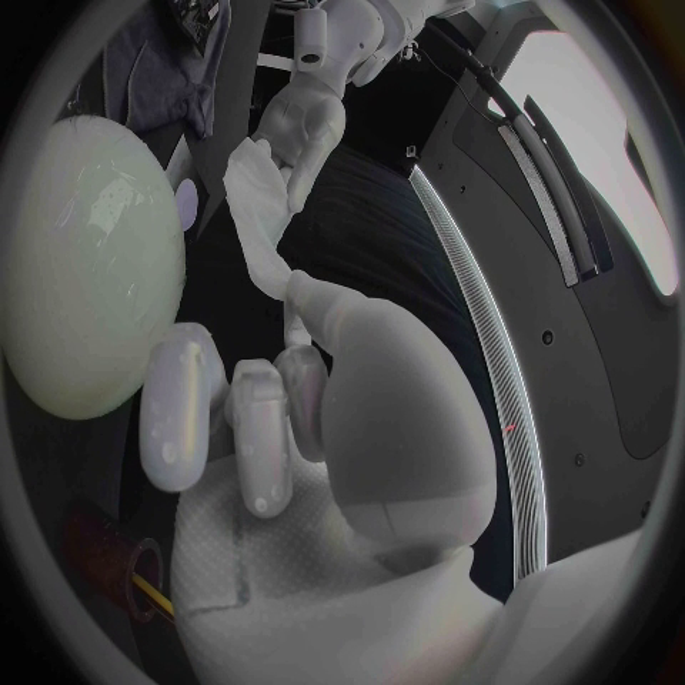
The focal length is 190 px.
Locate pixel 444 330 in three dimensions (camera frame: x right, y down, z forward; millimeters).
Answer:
(699, -66, 1135)

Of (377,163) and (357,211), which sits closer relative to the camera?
(357,211)

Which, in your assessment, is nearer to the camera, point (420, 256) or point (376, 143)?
point (420, 256)

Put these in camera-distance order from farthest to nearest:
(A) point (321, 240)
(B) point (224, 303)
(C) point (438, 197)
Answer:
(C) point (438, 197), (A) point (321, 240), (B) point (224, 303)

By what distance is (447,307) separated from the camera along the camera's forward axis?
4.110ft

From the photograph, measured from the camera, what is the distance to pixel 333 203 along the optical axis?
1199mm

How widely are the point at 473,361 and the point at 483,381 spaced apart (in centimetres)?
13.8

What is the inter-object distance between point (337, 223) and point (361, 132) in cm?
167.7

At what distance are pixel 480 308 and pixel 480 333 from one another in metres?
0.156

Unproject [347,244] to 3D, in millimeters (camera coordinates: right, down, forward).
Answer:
(60, -463, 1069)

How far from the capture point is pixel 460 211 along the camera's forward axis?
143.9 centimetres

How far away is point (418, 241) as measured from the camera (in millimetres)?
1468

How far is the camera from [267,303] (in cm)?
72.5

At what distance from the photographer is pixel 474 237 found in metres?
1.301

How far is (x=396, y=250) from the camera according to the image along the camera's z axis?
1.254 m

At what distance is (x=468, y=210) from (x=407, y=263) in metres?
0.874

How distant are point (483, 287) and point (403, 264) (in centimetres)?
70.2

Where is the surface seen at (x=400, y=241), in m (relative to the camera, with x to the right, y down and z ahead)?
(0.478, -0.615, 1.332)

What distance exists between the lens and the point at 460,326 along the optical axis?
123.5 centimetres

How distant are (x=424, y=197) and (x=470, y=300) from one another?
49.64 inches

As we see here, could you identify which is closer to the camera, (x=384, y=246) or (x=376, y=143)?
(x=384, y=246)

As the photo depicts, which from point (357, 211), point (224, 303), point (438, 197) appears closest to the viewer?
point (224, 303)

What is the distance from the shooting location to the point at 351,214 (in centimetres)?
122.1
